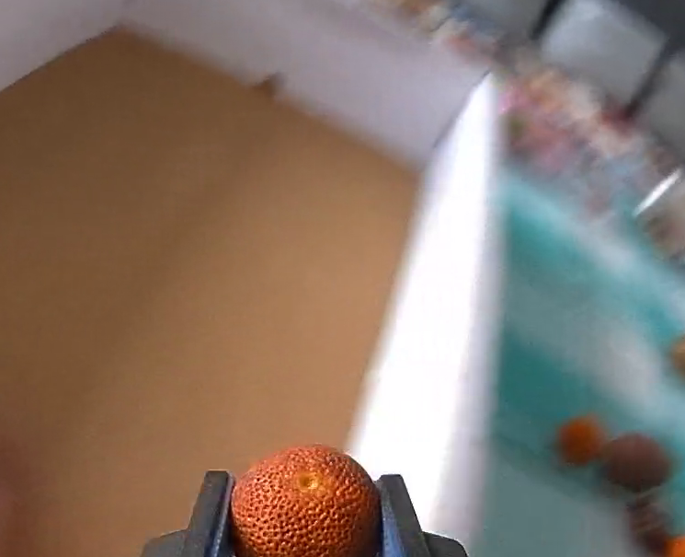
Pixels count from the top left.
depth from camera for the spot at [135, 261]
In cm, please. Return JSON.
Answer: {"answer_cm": 27.5}
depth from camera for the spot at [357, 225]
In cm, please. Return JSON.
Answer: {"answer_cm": 37.1}
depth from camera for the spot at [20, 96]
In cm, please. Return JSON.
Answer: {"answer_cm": 32.0}
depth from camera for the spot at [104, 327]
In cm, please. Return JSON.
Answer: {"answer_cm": 24.3}
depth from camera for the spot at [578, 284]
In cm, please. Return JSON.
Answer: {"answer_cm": 46.6}
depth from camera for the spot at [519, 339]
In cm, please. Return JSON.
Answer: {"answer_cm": 37.9}
